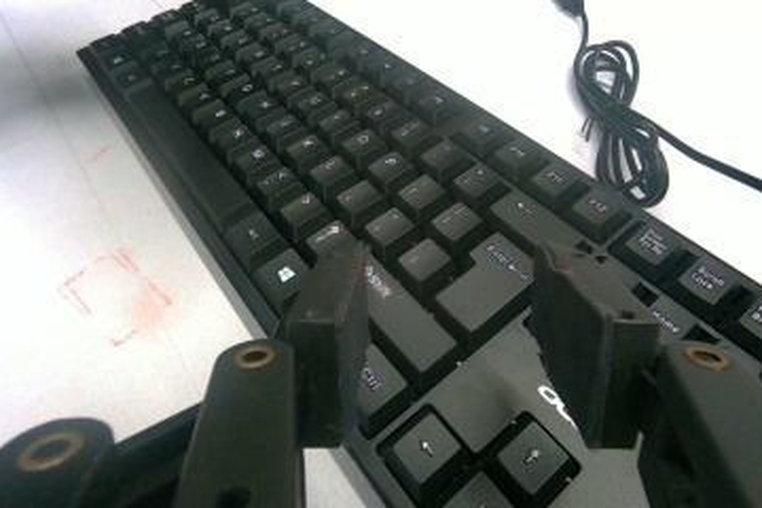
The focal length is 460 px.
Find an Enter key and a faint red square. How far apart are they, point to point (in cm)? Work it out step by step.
Enter key: at (483, 301), depth ≈ 14.2 cm
Faint red square: at (109, 291), depth ≈ 17.8 cm
Difference in the image plane ≈ 14.0 cm
Depth difference = 17.8 − 14.2 = 3.6 cm
Straight-line distance = √(difference in the image plane² + depth difference²) = √(14.0² + 3.6²) = 14.5 cm
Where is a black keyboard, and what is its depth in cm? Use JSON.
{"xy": [316, 149], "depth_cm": 18.9}
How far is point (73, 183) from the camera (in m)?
0.216
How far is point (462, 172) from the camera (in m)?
0.180
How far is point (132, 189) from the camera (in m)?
0.211
